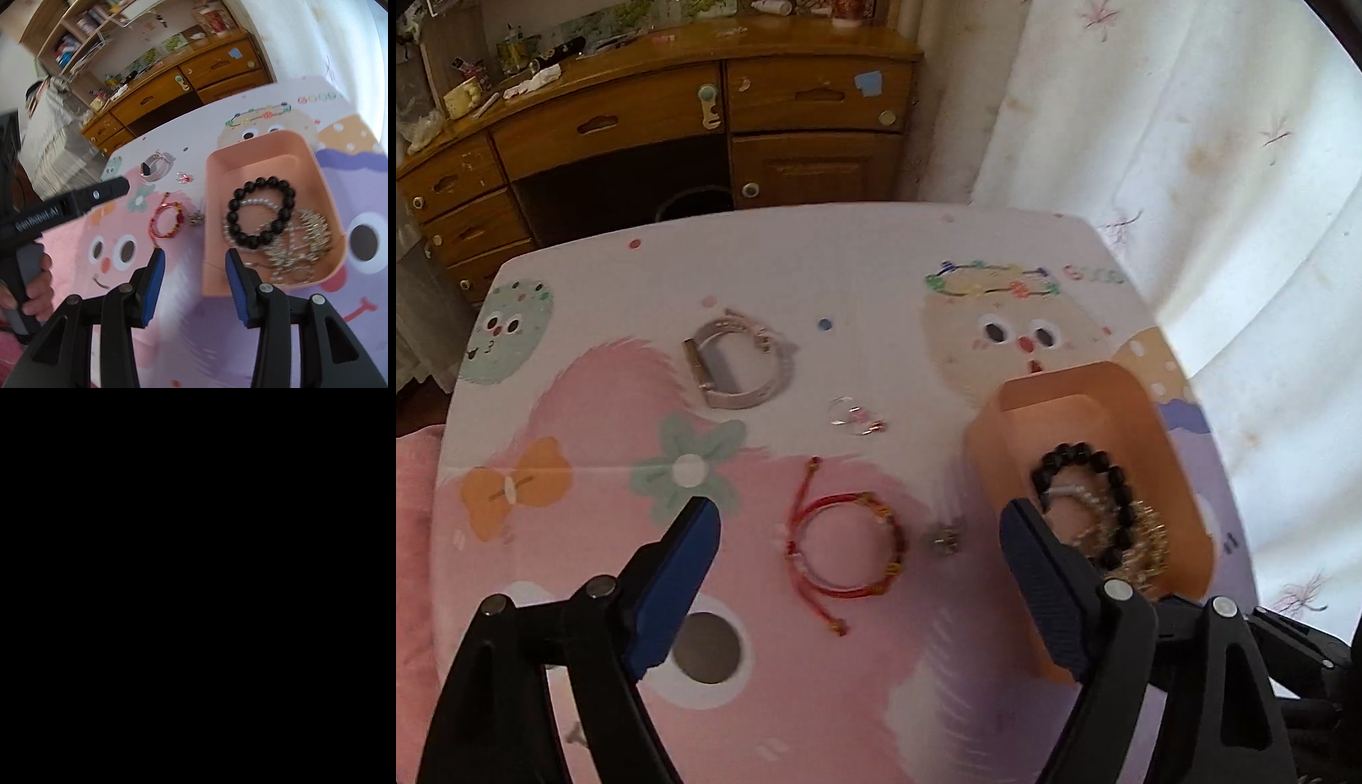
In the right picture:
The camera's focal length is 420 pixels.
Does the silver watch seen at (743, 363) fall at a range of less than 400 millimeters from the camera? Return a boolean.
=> true
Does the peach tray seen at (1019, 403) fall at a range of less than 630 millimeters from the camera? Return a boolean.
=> true
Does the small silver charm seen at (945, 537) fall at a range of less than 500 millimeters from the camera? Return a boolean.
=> true
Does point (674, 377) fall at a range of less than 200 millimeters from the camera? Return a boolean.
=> false
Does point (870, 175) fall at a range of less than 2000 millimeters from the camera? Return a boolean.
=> true
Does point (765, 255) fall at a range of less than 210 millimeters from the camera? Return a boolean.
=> false
